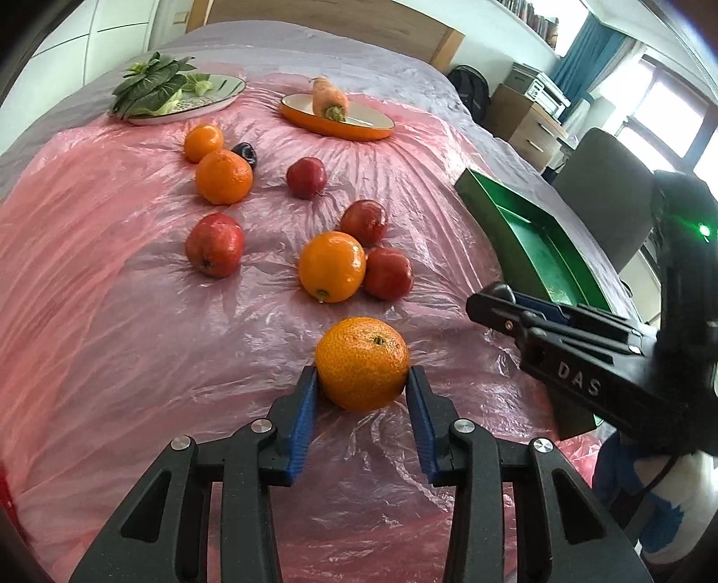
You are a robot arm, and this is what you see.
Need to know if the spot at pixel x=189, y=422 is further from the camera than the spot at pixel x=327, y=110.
nope
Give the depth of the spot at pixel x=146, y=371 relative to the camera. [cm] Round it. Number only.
9
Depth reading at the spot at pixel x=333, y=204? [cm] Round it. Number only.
20
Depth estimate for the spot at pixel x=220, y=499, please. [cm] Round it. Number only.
8
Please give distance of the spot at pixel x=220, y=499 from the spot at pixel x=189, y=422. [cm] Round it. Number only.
3
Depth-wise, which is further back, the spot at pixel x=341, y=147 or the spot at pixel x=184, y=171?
spot at pixel x=341, y=147
